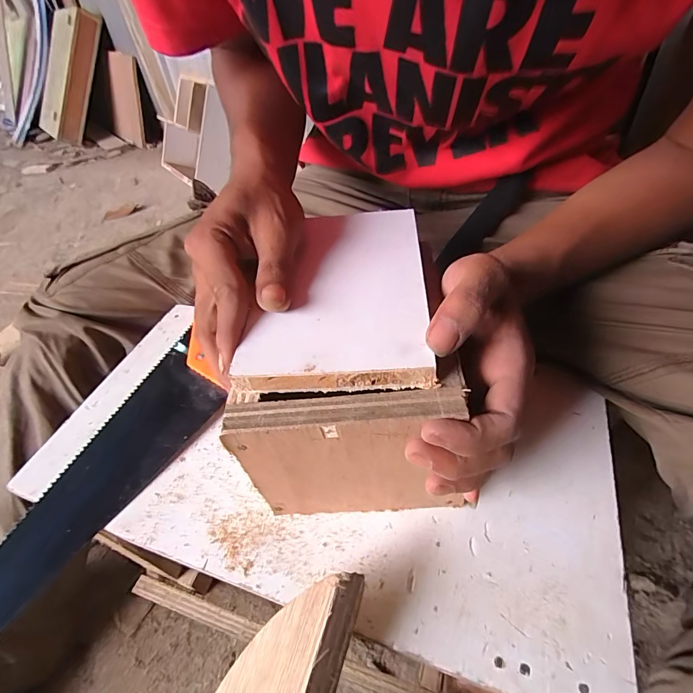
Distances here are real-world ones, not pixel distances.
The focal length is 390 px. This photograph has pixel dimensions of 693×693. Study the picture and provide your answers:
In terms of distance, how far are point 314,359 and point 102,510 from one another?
8.28 inches

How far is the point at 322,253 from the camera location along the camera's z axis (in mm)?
260

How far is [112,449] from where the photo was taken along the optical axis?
1.028ft

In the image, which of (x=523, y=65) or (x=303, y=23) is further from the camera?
(x=303, y=23)

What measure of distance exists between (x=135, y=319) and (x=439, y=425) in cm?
38.6

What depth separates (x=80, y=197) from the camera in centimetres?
149.9

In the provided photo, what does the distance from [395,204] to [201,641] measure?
1.758ft

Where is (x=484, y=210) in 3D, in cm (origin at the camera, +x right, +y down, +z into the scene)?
(12.9, -12.8, 36.2)

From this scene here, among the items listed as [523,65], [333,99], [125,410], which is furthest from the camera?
[125,410]

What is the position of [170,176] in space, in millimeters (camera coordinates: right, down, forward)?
(-695, -671, 1524)

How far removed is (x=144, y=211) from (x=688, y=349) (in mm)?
1508

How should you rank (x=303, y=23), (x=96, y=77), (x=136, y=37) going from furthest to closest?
1. (x=96, y=77)
2. (x=136, y=37)
3. (x=303, y=23)

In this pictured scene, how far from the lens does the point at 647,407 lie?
0.26 m

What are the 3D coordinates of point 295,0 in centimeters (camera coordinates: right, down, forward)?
(-3.1, -20.9, 23.3)

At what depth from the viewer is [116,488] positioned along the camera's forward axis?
28.6 centimetres

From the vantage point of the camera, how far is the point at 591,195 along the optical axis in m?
0.30

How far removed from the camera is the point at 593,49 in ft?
0.69

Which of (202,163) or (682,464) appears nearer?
(682,464)

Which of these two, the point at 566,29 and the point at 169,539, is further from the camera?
the point at 169,539

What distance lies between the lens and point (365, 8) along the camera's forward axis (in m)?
0.21

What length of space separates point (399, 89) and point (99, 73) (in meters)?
2.32

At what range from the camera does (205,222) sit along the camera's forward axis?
23.6 centimetres

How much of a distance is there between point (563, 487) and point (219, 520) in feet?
0.76
